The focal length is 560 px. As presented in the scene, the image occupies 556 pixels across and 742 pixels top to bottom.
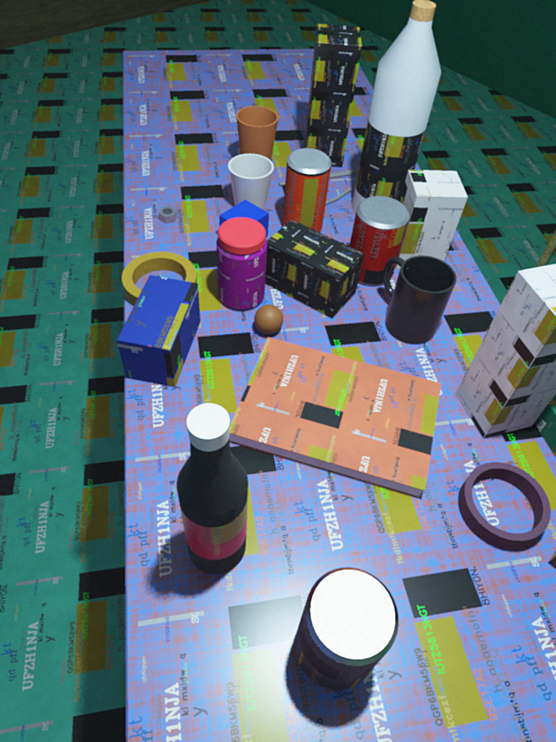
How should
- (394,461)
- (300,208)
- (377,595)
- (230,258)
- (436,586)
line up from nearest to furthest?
(377,595)
(436,586)
(394,461)
(230,258)
(300,208)

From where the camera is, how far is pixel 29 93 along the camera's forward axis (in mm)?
2878

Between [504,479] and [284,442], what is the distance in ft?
0.839

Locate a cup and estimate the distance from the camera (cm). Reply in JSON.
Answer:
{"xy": [257, 135], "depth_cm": 93.7}

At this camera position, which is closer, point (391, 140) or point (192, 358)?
point (192, 358)

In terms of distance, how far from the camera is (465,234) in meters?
2.347

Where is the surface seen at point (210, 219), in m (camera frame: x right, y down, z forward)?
(-0.111, -0.248, 0.918)

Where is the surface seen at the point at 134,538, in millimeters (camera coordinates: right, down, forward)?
(-148, 173, 576)

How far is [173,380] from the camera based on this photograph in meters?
0.689

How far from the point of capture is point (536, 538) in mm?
584

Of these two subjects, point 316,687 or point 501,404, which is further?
point 501,404

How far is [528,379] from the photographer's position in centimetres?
59.3

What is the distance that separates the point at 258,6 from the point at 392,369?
13.000 ft

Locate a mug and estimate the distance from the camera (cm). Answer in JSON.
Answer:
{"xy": [414, 303], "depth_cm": 71.5}

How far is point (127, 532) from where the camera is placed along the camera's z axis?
580mm

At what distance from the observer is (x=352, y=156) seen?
1.067m

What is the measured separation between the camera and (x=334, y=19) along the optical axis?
3.755m

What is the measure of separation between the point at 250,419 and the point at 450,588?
0.277 meters

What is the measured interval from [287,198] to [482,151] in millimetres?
2323
